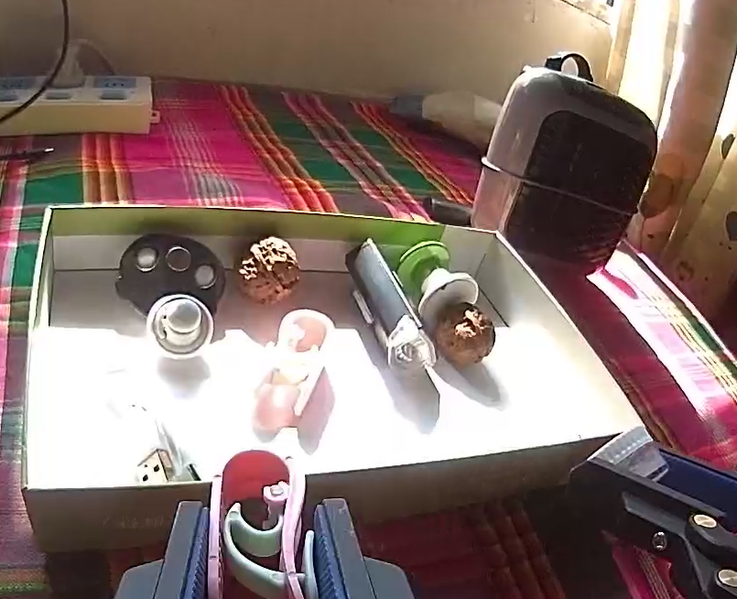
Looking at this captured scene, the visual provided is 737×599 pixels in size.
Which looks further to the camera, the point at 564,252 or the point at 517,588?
the point at 564,252

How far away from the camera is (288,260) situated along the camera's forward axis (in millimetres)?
251

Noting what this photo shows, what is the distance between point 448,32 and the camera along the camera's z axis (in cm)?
58.7

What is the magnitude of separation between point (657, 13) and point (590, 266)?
1.167ft

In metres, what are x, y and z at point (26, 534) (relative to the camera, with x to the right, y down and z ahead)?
(-0.104, 0.072, 0.140)

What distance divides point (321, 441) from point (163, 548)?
7.5cm

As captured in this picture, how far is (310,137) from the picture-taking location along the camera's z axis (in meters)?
0.468

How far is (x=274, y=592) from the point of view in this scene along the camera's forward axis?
105mm

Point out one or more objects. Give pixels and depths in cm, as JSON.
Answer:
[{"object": "shallow white box", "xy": [454, 476], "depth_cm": 18.0}, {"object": "round knob", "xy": [181, 325], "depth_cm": 20.8}, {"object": "black disc", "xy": [170, 270], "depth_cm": 22.9}]

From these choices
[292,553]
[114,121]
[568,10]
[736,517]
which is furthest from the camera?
[568,10]

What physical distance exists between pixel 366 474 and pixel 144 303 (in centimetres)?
12.5

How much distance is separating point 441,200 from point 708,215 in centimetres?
69.0

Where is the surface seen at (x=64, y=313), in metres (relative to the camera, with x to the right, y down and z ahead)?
(-0.128, 0.004, 0.215)

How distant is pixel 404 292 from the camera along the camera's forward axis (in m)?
0.268

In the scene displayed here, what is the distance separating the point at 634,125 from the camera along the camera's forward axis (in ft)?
1.096

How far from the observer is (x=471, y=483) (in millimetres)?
190

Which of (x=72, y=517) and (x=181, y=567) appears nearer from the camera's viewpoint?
(x=181, y=567)

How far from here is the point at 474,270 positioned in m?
0.338
